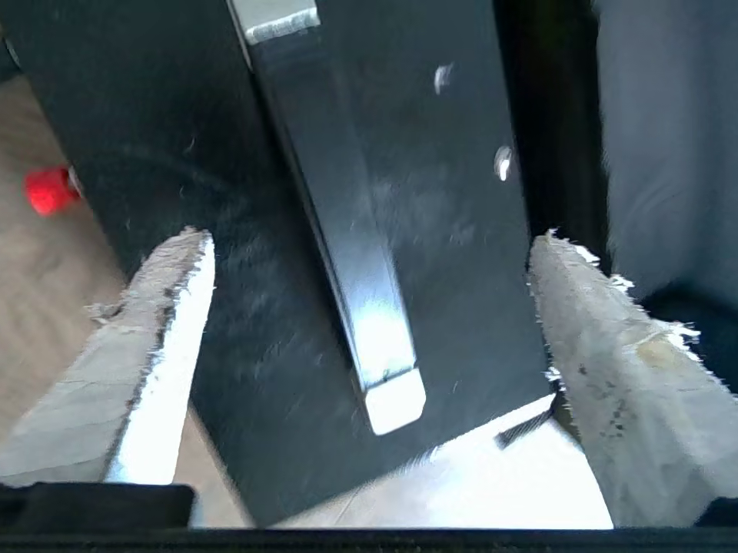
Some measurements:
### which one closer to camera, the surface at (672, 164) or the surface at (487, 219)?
The surface at (487, 219)

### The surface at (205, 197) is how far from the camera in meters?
Around 0.185m

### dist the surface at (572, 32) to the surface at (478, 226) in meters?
Around 0.082m

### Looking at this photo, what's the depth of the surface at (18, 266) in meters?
Around 0.294m

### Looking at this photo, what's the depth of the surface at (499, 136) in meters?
Around 0.214m

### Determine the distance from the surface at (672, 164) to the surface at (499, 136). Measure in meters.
Around 0.282m

